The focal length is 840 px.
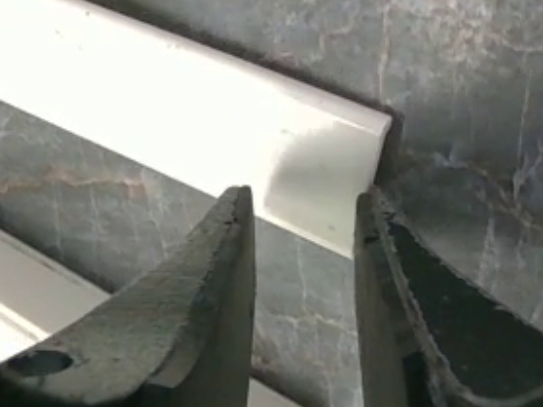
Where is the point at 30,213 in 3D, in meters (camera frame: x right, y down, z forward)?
(-0.058, 0.002, 0.209)

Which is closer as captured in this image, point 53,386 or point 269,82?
point 53,386

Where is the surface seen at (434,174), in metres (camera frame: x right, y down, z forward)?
(0.028, -0.005, 0.145)

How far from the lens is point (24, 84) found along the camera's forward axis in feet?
0.60

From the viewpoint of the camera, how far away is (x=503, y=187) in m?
0.14

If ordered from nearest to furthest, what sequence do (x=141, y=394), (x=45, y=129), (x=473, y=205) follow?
(x=141, y=394), (x=473, y=205), (x=45, y=129)

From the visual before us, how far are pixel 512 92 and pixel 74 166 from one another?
10.4 centimetres

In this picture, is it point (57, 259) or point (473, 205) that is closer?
point (473, 205)

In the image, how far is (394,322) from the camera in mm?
90

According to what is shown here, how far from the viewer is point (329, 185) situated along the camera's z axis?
15.3 cm

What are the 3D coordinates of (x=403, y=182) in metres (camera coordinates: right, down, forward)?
(0.024, -0.004, 0.149)

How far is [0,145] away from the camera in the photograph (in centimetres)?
20.6

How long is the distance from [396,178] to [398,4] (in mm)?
31

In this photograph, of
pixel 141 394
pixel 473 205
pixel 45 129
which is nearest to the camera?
pixel 141 394

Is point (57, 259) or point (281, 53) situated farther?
point (57, 259)

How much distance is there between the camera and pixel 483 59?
0.435 ft

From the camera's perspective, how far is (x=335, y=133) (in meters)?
0.15

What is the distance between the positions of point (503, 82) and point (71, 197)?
108 mm

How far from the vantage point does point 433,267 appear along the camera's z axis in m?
0.10

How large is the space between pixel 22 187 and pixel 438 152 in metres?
0.11

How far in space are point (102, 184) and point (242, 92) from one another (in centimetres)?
5.1

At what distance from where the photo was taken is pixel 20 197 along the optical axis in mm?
209

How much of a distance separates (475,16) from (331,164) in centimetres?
3.7
